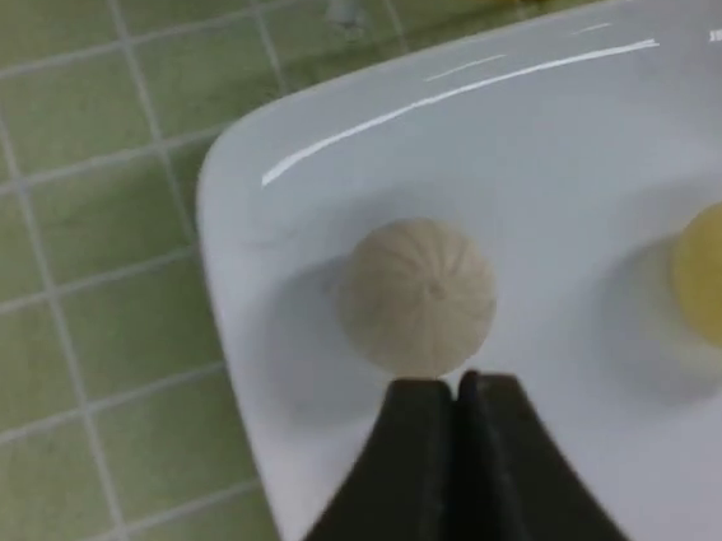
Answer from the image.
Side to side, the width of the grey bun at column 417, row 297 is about 5.2 cm.
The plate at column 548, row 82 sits 42.8 cm from the camera.
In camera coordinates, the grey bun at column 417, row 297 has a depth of 36.4 cm.
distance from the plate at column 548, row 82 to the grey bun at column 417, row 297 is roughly 10.9 cm
